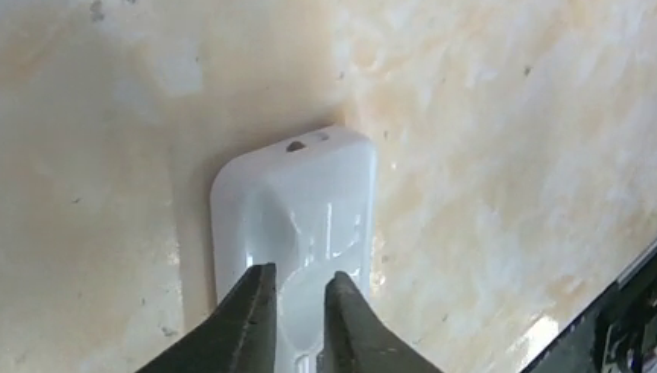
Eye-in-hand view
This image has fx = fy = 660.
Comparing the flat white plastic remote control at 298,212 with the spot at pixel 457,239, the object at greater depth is the spot at pixel 457,239.
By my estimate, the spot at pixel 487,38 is 22.2 cm from the camera.
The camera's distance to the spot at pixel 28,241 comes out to 13.6 cm.
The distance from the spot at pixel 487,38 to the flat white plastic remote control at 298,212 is 10.0 cm.
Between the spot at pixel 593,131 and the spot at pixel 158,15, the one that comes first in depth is the spot at pixel 158,15.
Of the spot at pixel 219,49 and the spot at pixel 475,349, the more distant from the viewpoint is the spot at pixel 475,349.
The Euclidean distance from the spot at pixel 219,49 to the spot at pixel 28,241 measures 6.0 cm.
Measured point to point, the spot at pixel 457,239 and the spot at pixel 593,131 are 9.6 cm apart.
